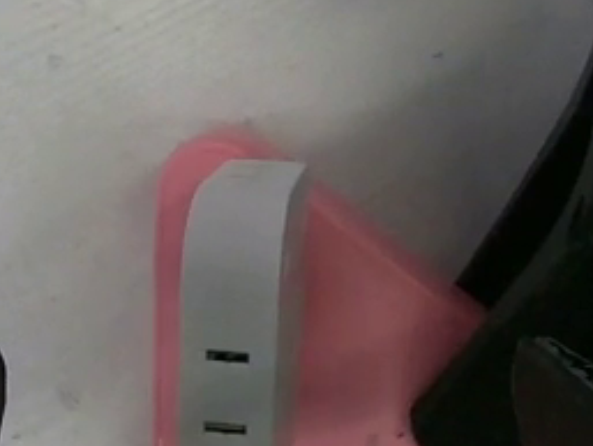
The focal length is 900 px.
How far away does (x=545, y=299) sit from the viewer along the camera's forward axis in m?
0.168

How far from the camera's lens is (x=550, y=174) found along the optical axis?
20.7 centimetres

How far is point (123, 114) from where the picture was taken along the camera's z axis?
0.760ft

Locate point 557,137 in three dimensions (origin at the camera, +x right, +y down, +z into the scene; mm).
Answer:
(60, -20, 205)

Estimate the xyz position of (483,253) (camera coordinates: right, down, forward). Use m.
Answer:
(0.047, 0.007, 0.224)

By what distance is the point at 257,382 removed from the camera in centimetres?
15.6

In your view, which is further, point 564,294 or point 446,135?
point 446,135

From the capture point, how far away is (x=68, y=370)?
0.783 feet

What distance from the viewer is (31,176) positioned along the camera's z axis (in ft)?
0.757

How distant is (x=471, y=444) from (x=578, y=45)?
0.375ft

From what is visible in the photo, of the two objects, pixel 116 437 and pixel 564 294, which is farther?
pixel 116 437

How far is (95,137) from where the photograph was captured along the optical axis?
23.1 centimetres

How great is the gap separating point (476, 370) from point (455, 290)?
32 mm

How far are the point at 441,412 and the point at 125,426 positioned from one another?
0.297 feet

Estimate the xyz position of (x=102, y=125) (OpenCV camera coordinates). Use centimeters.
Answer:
(-5.0, -2.5, 23.1)

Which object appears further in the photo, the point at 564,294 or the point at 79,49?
the point at 79,49

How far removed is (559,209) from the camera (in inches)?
8.29

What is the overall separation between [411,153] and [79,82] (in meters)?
0.089

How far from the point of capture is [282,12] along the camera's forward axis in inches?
9.19

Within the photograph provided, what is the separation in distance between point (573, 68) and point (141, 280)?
131 mm

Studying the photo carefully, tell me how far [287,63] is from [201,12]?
0.026 m
